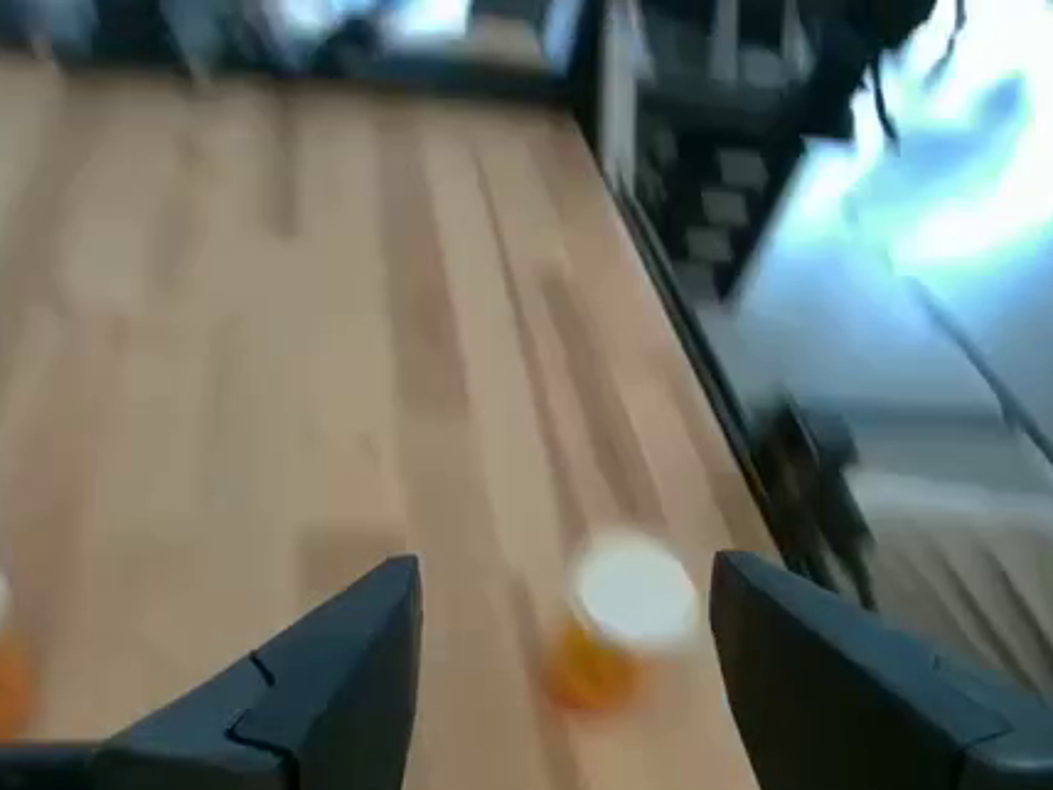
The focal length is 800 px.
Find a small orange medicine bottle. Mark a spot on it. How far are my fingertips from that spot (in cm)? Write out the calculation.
Where the fingertips would meet: pixel (567, 590), depth: about 11.0 cm
Small orange medicine bottle: pixel (628, 628), depth: about 26.8 cm
Ahead = object depth - fingertip depth = 26.8 - 11.0 = 15.8 cm
Right of the fingertips: about 3.5 cm
Down from the fingertips: about 4.1 cm
Straight-line distance = sqrt(ahead^2 + right^2 + down^2) = sqrt(15.8^2 + 3.5^2 + 4.1^2) = 16.7 cm
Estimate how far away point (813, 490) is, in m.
0.381
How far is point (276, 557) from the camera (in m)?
0.337
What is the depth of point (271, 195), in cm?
52.4
